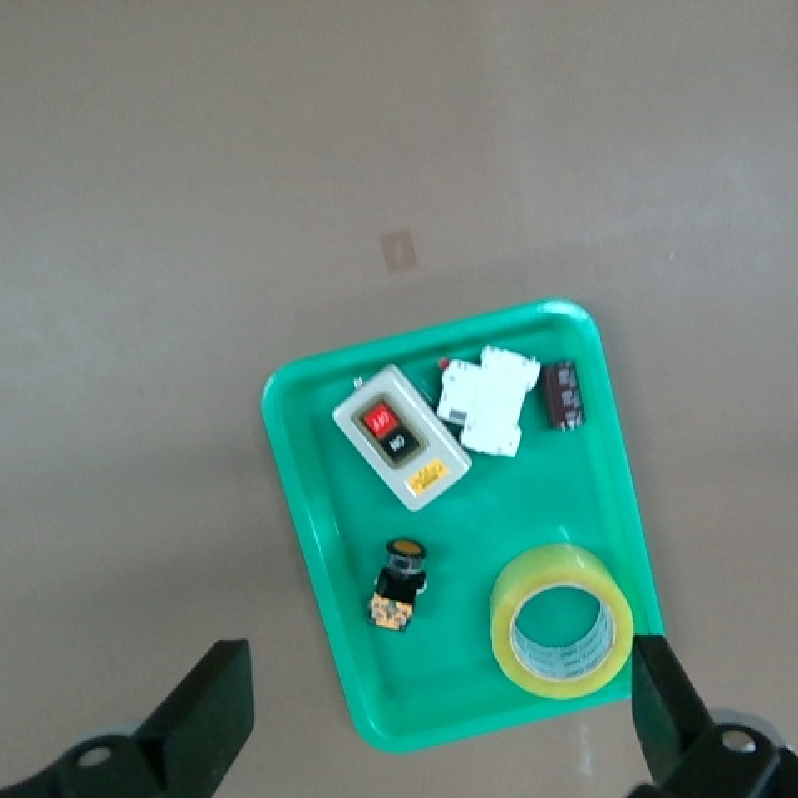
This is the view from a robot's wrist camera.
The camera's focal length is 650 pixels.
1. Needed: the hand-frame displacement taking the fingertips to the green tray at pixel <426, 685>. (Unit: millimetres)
left 41, then down 210, then forward 368
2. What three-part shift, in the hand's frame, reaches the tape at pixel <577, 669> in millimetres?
right 83, then down 177, then forward 332
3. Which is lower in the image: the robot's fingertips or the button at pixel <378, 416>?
the robot's fingertips
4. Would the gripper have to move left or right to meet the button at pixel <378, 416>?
left
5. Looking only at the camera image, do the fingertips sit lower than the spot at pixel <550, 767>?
no
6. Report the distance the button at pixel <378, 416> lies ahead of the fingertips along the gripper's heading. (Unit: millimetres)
304
